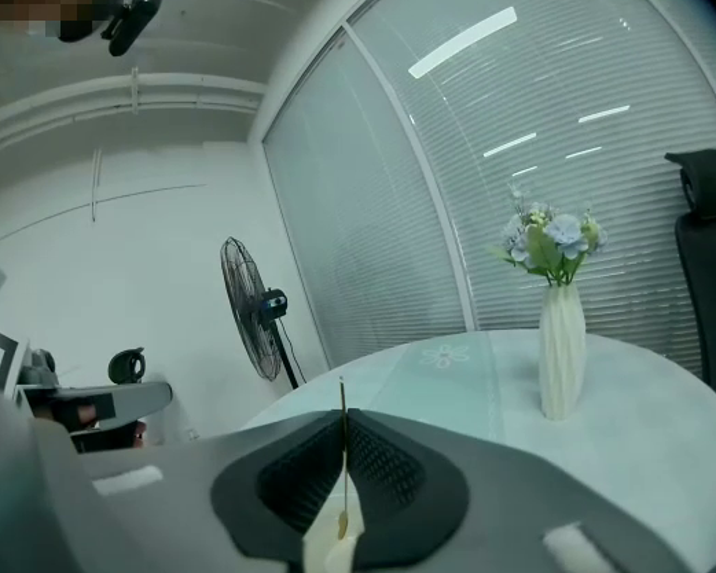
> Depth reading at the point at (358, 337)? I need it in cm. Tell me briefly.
Around 124.3 cm.
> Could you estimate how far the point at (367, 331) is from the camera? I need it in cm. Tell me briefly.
117.2 cm.
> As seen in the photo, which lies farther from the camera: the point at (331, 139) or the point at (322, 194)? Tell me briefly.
The point at (322, 194) lies farther out.
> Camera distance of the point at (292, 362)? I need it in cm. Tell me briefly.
About 142.9 cm from the camera.
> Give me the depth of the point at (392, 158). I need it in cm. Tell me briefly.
Looks like 81.7 cm.
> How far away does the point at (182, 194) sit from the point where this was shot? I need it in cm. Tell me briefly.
125.1 cm.
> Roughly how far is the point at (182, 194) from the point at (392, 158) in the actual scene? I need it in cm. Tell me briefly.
Straight line: 156.7 cm.
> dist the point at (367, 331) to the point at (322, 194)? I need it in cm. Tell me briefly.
I'd say 84.2 cm.
